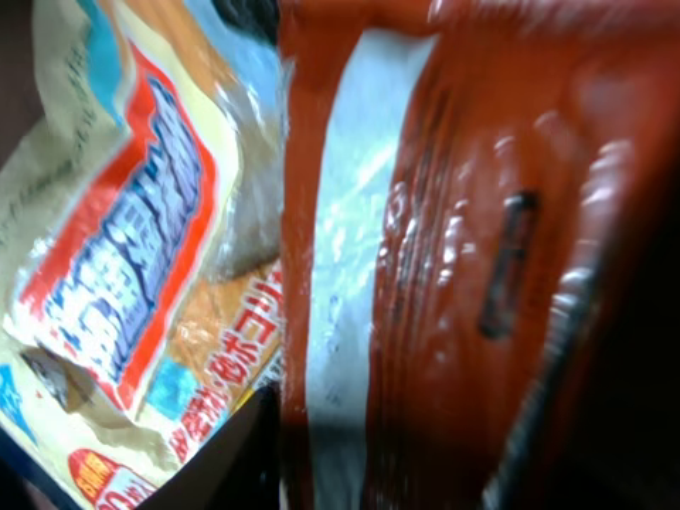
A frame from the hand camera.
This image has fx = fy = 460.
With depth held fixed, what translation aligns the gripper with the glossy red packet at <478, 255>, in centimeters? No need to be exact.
right 2 cm, up 4 cm

